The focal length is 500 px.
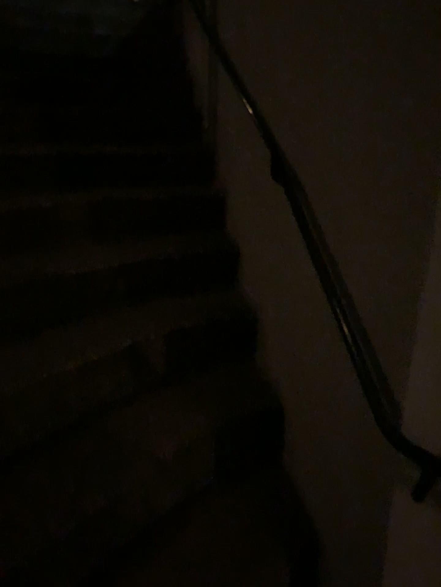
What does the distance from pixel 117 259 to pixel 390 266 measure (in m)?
1.21

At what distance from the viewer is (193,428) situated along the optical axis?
56.9 inches

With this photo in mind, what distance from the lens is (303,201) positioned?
1.30 meters

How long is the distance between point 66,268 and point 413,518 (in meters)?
1.31

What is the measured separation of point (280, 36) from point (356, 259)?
79 cm

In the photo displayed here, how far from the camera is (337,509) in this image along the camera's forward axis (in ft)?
3.86

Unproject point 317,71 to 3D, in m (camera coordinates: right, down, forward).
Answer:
(0.23, -0.52, 1.18)

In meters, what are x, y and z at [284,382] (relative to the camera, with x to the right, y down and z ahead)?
(0.20, 0.29, 1.52)

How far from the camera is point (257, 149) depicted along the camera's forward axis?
1805mm

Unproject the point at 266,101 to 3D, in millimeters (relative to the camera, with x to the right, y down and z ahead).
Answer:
(151, -600, 1595)

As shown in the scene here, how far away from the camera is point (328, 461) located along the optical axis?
4.03 ft

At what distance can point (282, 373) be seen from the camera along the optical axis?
5.04 ft

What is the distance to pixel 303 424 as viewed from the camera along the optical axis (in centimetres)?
141

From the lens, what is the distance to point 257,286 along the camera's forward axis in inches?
70.1

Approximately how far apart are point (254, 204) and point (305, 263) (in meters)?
0.51

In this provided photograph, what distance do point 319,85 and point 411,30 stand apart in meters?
0.38

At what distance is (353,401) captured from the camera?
108 cm
